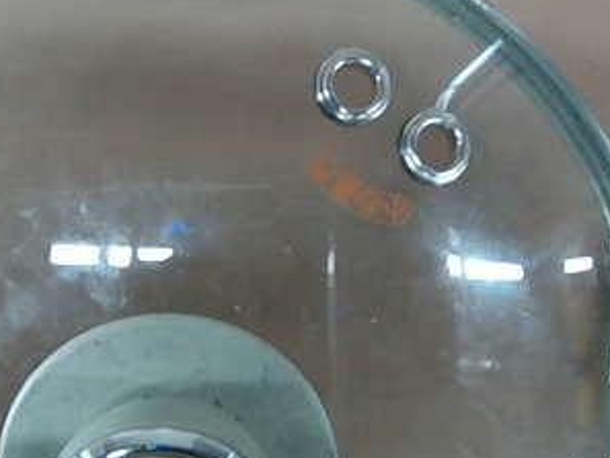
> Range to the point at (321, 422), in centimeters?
16.0 cm.
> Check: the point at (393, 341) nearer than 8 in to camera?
No.
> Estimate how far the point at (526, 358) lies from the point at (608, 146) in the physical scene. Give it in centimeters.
6.5 cm.
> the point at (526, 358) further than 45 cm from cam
No.
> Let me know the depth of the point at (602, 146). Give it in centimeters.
19.6 cm.
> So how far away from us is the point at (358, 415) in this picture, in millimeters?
273 mm.
